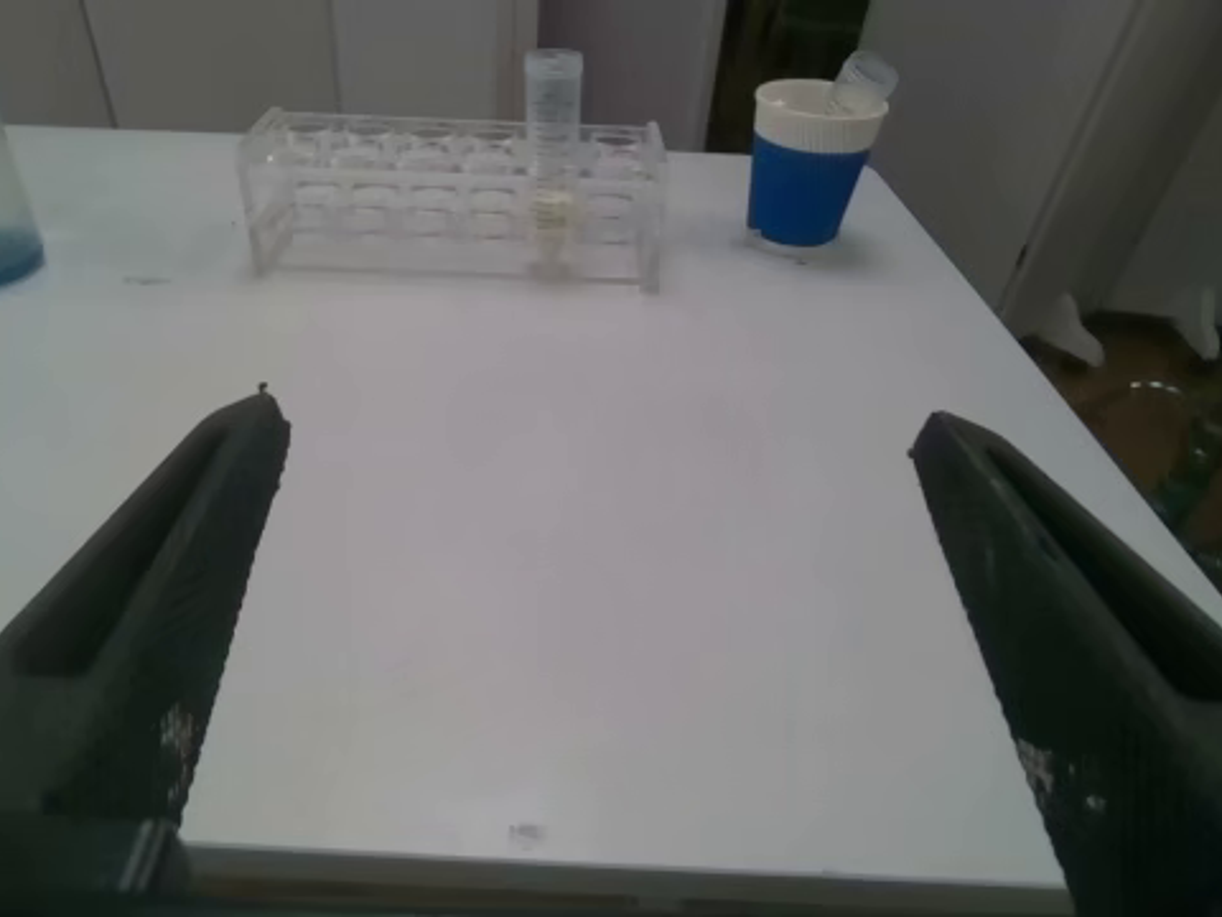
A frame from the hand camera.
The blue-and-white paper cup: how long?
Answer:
10.0 cm end to end.
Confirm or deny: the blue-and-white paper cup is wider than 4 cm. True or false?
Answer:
true
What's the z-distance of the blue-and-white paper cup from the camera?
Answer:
I'd estimate 47.8 cm.
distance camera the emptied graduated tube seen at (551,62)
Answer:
About 43.0 cm.
